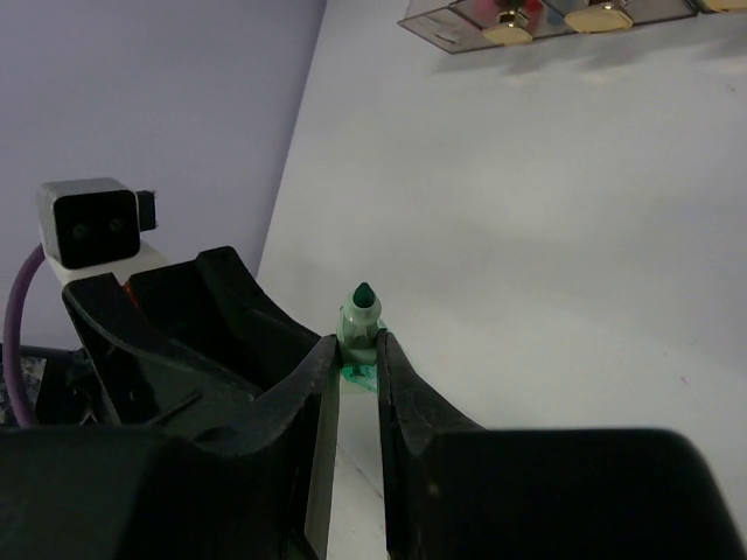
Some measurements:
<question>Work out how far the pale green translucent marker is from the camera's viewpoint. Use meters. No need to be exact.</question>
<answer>around 0.13m</answer>
